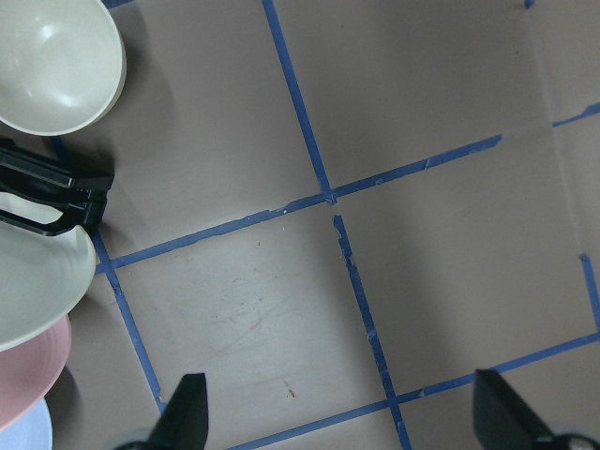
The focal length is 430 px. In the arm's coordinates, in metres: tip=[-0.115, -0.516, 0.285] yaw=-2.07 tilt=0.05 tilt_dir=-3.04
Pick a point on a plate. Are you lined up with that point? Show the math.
Plate: pixel (32, 365)
Going straight down, the gripper lands at: (307, 242)
Error right in the picture ~ -0.256 m
Error up in the picture ~ -0.099 m
Picture right, in the arm's axes = (cos(yaw), sin(yaw)) = (cos(-2.07), sin(-2.07)) = (-0.479, -0.878)
Picture up, in the arm's axes = (-sin(yaw), cos(yaw)) = (0.878, -0.479)
Move = error right * picture right + error up * picture up = -0.256 * (-0.479, -0.878) + (-0.099) * (0.878, -0.479) = (0.036, 0.272) m
New position = tip + move = (-0.115, -0.516) + (0.036, 0.272) = (-0.079, -0.244) m
Length of the move = sqrt(0.036**2 + 0.272**2) = 0.274 m
Lined up (within 0.02 m)? 0.274 >= 0.02, so no
